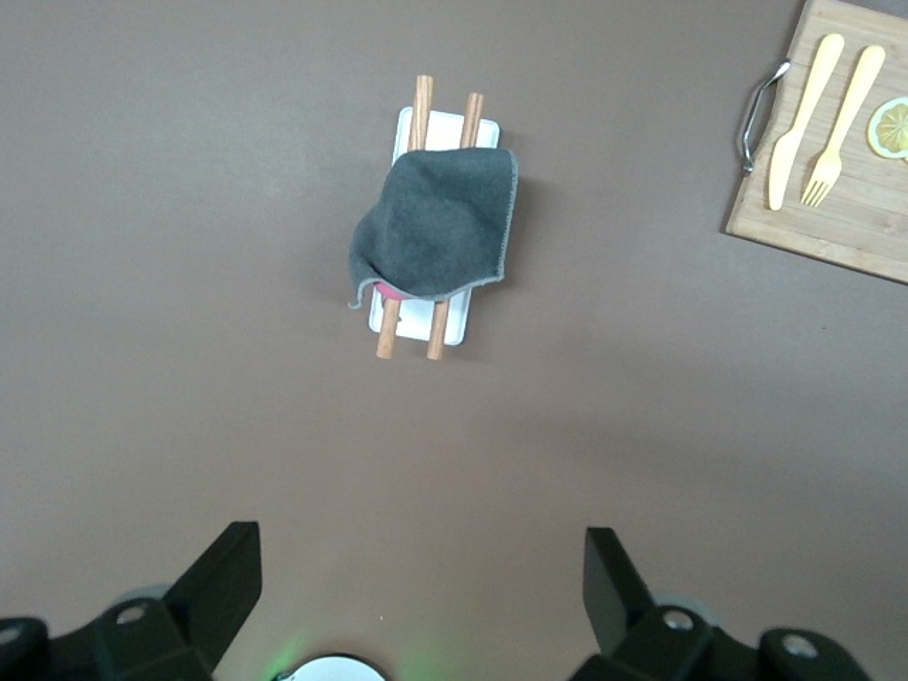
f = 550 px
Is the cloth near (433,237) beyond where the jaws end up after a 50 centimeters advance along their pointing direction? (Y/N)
N.
